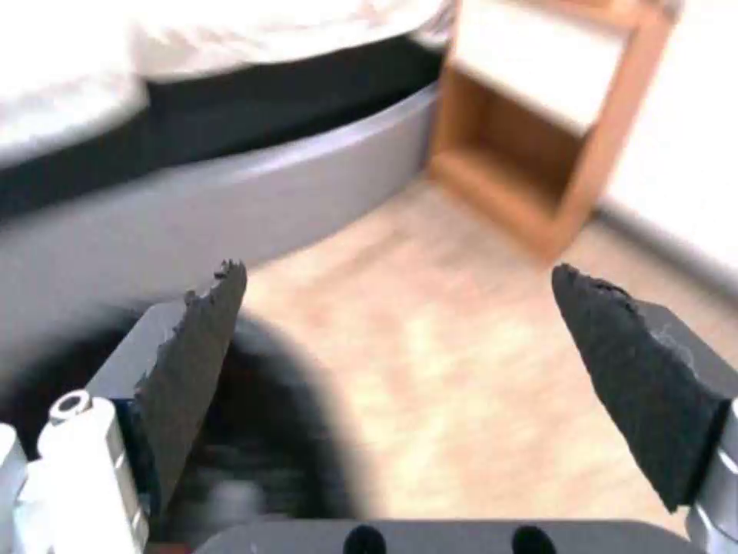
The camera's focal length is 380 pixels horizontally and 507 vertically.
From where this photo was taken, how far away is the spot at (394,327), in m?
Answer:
Close to 0.786 m.
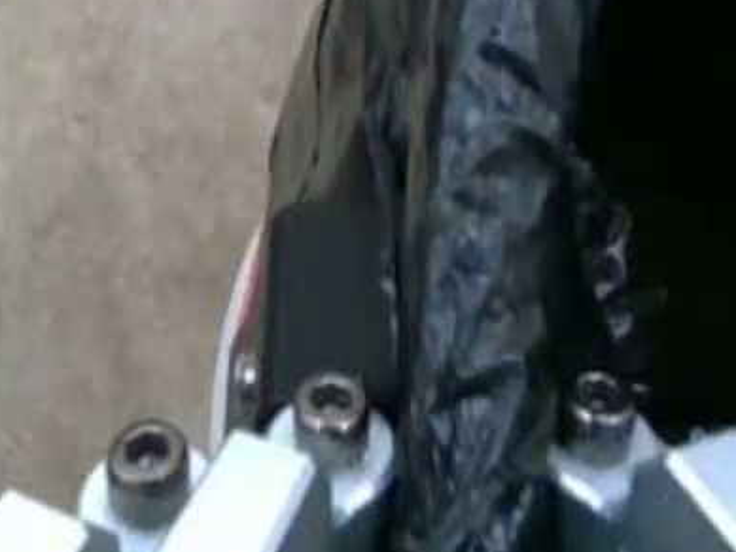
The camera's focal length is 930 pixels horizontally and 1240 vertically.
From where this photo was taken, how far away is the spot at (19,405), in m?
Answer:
Close to 0.424 m.
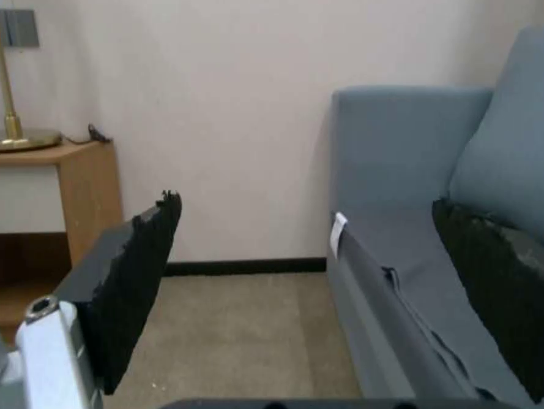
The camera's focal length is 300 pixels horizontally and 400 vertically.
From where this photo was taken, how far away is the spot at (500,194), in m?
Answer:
Close to 0.770 m.
